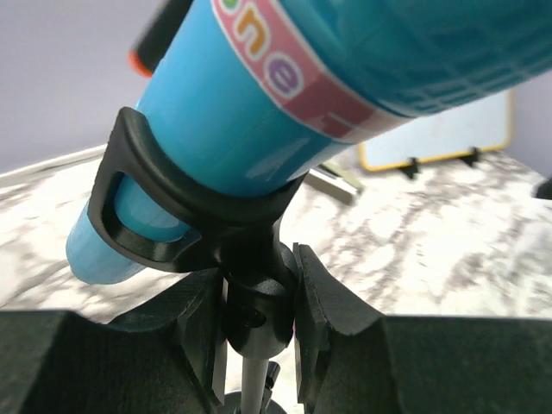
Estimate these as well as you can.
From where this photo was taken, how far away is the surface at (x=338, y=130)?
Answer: 6.2 centimeters
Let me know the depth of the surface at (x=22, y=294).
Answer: 40.5 centimeters
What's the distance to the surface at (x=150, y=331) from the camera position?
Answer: 4.9 centimeters
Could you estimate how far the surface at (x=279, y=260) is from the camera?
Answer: 10.2 centimeters
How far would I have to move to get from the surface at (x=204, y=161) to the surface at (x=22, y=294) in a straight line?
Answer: 45.9 centimeters
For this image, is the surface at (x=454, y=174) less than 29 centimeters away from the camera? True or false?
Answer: false
